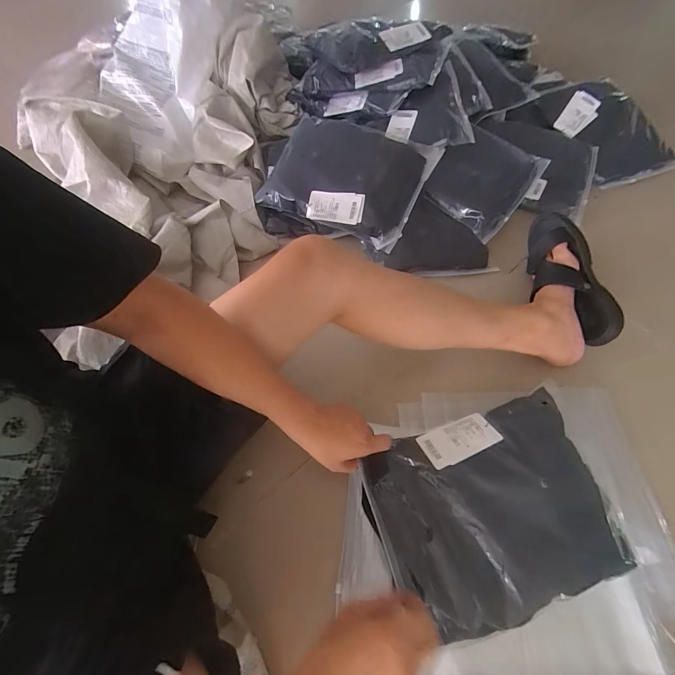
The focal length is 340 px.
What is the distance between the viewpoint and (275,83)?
3.154 feet

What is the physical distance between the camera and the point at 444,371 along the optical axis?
2.129 feet

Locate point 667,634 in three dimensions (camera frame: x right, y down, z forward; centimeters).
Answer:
(44.8, 40.3, 46.8)

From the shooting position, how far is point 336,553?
525 millimetres

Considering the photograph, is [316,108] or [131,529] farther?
[316,108]

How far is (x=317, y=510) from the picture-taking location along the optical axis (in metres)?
0.555

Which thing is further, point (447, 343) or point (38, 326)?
point (447, 343)

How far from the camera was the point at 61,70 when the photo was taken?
107.9 cm

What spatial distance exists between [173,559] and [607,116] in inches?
57.07

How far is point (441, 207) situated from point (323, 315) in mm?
463

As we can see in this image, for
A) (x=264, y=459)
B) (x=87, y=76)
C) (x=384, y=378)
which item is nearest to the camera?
(x=264, y=459)

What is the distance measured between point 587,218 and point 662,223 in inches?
16.45

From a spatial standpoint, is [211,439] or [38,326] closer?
[38,326]

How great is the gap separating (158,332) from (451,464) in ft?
1.468

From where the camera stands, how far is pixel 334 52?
2.903 feet

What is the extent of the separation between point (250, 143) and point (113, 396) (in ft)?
2.230

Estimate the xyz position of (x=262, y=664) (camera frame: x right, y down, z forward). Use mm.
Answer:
(-99, 432, 456)

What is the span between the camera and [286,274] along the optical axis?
0.501 metres

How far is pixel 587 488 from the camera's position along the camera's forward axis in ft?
1.666

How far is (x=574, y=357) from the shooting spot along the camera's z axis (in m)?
0.640

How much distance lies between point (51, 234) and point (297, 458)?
44.6cm

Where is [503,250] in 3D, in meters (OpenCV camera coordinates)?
(0.389, -0.204, 0.806)

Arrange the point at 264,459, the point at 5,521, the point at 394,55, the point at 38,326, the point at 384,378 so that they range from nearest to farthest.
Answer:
the point at 5,521
the point at 38,326
the point at 264,459
the point at 384,378
the point at 394,55
